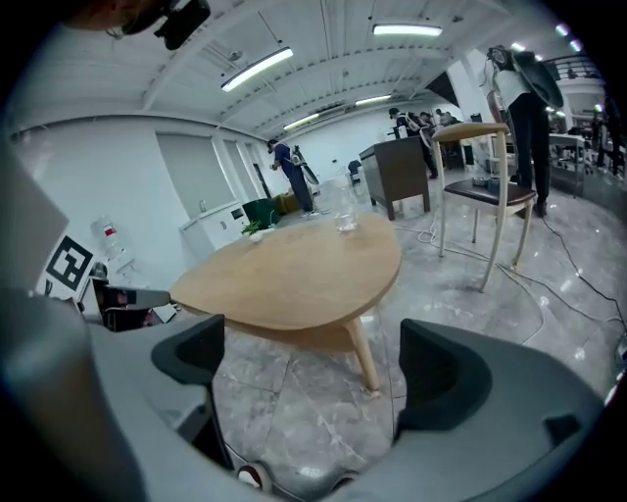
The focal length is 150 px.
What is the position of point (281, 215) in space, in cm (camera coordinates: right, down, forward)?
(-91.4, -89.7, 402.2)

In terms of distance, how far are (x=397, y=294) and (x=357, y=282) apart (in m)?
0.581

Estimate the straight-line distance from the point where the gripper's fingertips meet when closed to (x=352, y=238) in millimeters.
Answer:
275

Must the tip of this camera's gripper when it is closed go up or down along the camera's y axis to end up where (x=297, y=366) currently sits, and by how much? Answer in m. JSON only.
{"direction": "down", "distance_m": 0.438}

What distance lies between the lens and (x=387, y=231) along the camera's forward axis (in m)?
0.321

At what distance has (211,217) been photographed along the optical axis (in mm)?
1732

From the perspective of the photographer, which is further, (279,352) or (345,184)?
(279,352)

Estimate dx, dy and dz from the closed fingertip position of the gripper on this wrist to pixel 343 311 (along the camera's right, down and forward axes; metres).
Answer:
(0.044, 0.030, 0.072)

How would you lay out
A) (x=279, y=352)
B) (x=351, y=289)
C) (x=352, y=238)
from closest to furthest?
(x=351, y=289)
(x=352, y=238)
(x=279, y=352)

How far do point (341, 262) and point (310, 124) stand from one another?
567.1 cm

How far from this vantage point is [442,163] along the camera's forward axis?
1.852 feet

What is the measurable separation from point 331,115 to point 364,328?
576.3cm

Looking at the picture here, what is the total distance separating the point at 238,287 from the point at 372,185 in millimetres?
1838

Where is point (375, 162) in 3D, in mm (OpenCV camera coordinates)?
(582, -805, 1224)

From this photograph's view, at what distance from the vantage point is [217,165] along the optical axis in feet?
8.811

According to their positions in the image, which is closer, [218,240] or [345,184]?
[345,184]

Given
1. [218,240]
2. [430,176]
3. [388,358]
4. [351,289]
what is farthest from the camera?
[430,176]

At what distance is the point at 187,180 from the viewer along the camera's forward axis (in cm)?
190.5

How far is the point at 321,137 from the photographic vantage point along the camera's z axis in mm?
4311

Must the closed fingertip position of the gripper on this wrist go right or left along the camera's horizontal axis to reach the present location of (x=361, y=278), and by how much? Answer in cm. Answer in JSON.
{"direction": "right", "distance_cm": 8.1}

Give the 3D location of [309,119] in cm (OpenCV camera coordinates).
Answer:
(-16.4, -406.6, 380.8)

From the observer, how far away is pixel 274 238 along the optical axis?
58.5 cm

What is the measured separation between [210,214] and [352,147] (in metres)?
4.718

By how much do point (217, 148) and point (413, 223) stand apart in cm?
402.3

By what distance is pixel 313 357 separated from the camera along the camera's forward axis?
1.727ft

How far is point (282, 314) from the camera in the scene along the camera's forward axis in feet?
0.687

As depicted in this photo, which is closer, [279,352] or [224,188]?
[279,352]
